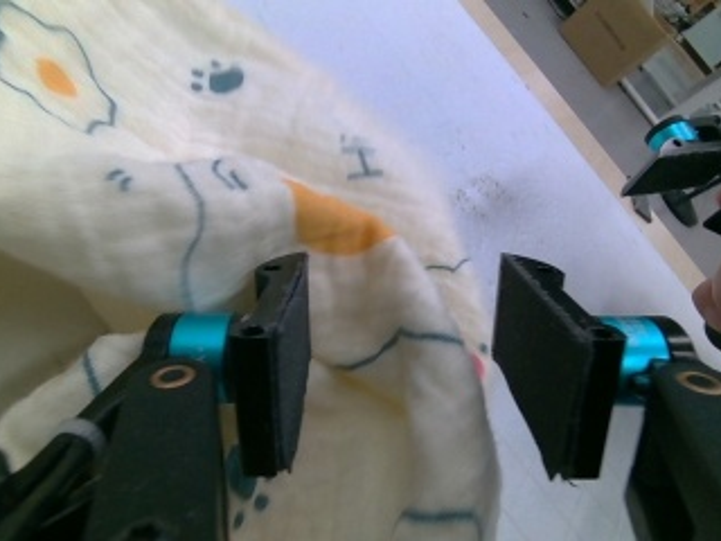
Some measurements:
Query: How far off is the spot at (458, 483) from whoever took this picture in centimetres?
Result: Roughly 9 cm from the viewpoint.
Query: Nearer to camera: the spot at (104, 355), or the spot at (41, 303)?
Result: The spot at (104, 355) is the nearer one.
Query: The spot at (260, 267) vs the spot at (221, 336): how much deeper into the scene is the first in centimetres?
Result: About 2 cm further away.
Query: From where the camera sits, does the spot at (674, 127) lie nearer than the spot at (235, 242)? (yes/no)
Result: No
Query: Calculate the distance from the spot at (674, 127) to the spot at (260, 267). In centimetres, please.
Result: ~18 cm
